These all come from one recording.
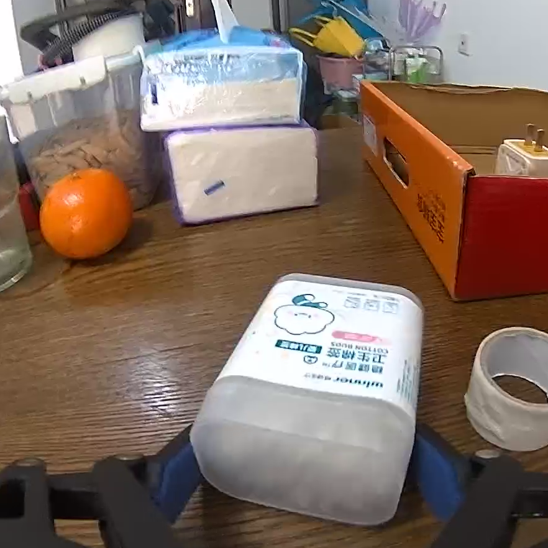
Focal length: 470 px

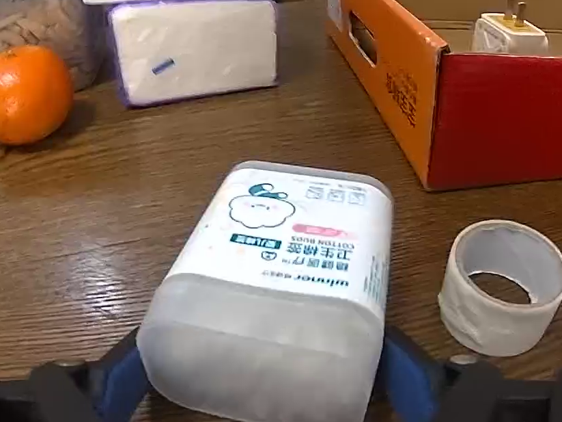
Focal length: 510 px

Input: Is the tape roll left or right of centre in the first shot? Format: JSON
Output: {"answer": "right"}
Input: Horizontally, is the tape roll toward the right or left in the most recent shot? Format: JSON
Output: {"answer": "right"}
